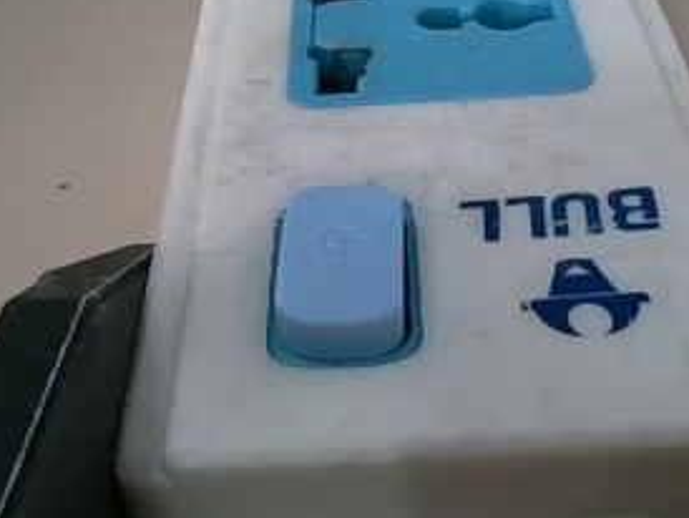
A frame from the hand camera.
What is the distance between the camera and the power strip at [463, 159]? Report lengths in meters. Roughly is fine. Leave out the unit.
0.09
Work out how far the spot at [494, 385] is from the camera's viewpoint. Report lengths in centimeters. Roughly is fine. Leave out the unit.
7
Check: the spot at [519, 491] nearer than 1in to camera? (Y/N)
N
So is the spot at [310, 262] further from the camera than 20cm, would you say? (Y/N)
N
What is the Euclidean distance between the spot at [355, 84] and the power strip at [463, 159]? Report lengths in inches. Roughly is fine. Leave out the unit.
1
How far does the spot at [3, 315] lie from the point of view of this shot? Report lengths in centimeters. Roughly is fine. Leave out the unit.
7
